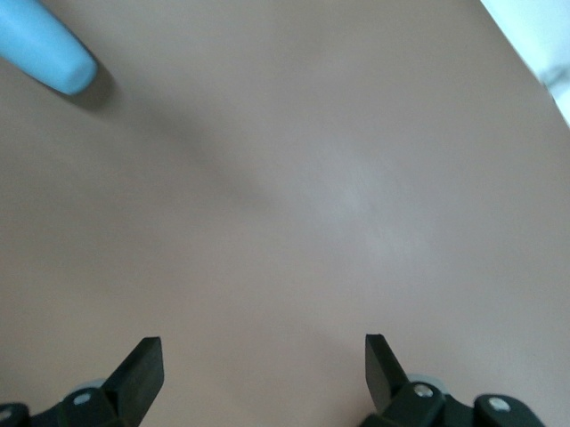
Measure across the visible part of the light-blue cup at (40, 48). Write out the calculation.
Actual span ~ 6.9 cm
Opposite edges: (25, 71), (59, 21)
Span in the image = sqrt((59 - 25)**2 + (71 - 21)**2) = 60 px
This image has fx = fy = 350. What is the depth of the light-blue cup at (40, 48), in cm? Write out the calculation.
Depth = focal length * actual span / span in the image = 350 * 6.9 / 60 = 40.2 cm
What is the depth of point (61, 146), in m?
0.451
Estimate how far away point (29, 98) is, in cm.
43.6
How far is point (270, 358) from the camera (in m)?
0.528
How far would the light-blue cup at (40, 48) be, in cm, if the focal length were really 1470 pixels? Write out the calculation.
Depth = focal length * actual span / span in the image = 1470 * 6.9 / 60 = 169.1 cm
